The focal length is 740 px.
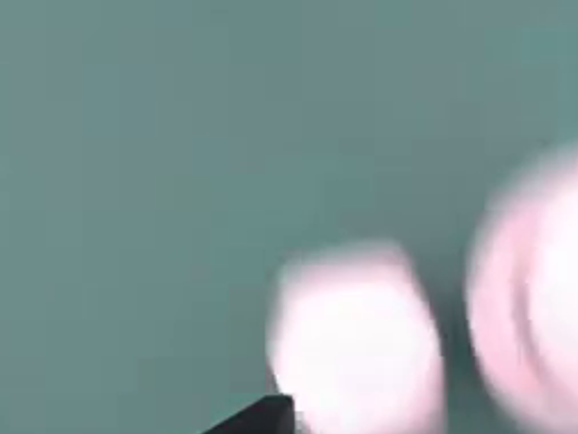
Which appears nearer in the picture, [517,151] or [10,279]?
[517,151]

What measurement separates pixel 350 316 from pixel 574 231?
63mm

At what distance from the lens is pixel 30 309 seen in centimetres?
26.9

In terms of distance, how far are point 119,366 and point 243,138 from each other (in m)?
0.089

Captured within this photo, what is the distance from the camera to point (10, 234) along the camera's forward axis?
27.5 centimetres

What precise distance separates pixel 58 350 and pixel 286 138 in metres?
0.107

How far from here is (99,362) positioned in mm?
262

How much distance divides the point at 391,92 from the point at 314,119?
2.8 cm

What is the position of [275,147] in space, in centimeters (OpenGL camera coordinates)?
(-0.3, 2.3, -26.2)

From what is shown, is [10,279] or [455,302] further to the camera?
[10,279]

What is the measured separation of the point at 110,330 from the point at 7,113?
0.279 feet

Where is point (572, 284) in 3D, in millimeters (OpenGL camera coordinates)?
(47, -11, -117)

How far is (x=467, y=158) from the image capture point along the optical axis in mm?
250

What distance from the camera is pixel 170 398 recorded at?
0.837 feet

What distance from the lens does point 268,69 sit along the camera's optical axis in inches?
10.52

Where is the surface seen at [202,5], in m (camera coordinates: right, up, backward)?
(-0.028, 0.073, -0.275)

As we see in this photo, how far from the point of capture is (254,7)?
27.2 cm

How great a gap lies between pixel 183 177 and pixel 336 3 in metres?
0.081

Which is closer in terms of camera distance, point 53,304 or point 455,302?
point 455,302

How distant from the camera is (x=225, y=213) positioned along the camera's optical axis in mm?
262

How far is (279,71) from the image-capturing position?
0.266 m
